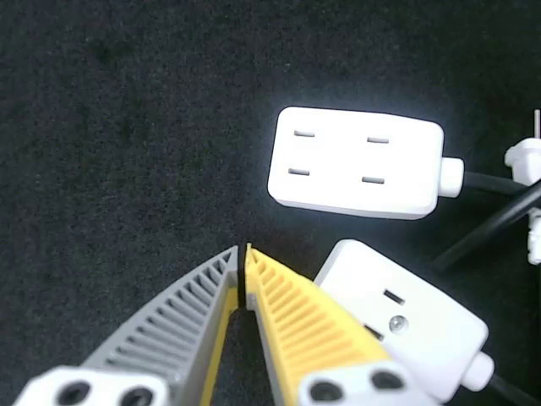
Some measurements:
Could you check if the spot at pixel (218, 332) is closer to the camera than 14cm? Yes.
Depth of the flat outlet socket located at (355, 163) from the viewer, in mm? 115mm.
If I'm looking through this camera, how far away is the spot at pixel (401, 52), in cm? 13.9cm.
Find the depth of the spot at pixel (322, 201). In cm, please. 11.6cm.
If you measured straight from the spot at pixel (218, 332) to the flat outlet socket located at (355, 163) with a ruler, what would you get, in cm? 6.2cm.
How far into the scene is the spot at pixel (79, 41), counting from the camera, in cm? 14.5cm.
